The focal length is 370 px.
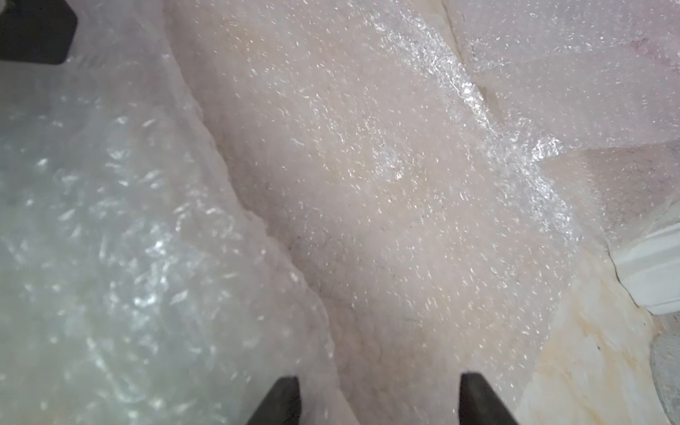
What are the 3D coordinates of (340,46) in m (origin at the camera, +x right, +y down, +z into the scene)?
(0.001, -0.113, 0.264)

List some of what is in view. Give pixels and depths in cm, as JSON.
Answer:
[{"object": "flat sheet", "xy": [356, 161], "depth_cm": 22.8}]

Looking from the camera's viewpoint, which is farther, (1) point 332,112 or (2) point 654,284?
(2) point 654,284

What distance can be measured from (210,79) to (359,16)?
144 millimetres

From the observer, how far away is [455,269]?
0.753 feet

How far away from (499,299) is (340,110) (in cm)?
15.8

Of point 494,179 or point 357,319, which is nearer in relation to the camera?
point 357,319

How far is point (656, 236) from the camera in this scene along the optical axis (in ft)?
0.931

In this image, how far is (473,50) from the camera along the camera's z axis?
32.3 cm

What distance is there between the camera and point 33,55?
10.2 centimetres

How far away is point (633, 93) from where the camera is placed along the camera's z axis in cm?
27.9

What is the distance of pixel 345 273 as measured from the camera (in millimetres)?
195

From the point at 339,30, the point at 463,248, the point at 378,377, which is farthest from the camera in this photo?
the point at 339,30

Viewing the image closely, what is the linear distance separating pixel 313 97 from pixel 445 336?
15.7 centimetres

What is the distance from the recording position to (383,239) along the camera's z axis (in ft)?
0.704

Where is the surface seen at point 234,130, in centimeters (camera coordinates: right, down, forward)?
(-5.5, -4.1, 20.0)

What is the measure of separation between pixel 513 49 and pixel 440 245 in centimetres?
19.9

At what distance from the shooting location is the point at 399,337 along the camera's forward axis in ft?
0.639
